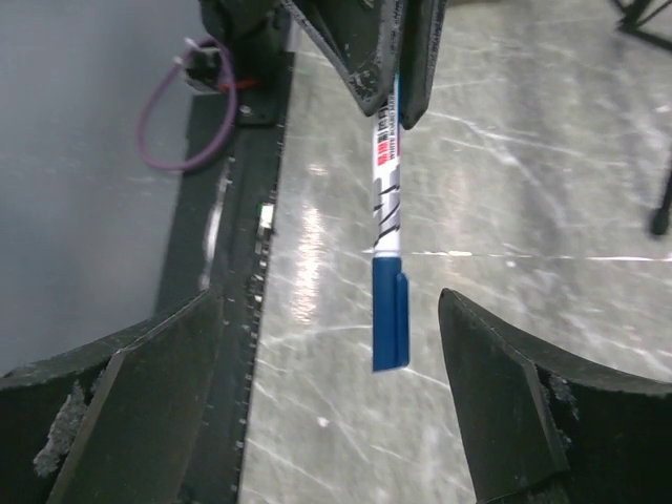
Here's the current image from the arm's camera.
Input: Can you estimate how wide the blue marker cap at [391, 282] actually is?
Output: 1.2 cm
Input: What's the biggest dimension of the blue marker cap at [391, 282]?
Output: 3.8 cm
